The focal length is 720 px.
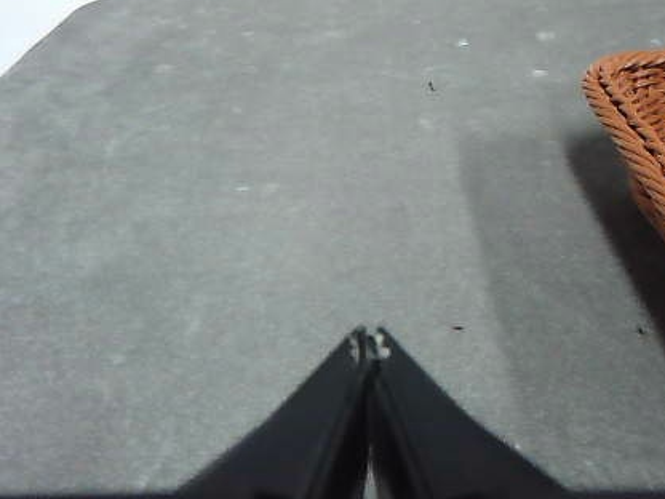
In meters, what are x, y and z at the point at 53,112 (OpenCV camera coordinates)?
(-0.194, -0.096, 0.512)

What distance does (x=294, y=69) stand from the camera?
0.540 m

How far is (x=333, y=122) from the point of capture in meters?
0.464

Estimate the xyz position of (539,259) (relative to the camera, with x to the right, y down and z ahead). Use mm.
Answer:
(95, 5, 331)

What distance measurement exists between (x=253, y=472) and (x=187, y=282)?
266 millimetres

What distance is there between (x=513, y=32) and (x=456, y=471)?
0.534m

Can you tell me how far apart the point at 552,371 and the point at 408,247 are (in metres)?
0.099

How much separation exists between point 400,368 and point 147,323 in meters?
0.229

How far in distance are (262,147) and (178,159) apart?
51 mm

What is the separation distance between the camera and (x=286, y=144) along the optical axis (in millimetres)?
444

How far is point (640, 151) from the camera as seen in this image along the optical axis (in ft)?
0.925

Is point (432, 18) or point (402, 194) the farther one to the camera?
point (432, 18)

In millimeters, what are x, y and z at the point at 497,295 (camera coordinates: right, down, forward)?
(72, 20, 316)

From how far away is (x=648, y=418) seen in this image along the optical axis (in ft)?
0.841

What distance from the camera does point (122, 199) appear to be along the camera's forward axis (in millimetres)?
410

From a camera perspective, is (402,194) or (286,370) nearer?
(286,370)

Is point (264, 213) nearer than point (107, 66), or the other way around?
point (264, 213)

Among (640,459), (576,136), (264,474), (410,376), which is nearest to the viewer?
(264,474)

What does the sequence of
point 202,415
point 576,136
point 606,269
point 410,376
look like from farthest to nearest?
1. point 576,136
2. point 606,269
3. point 202,415
4. point 410,376

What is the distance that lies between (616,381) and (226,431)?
14.5cm

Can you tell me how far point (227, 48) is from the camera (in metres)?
0.589

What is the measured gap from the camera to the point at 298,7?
0.660 meters

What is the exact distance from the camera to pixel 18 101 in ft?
1.753
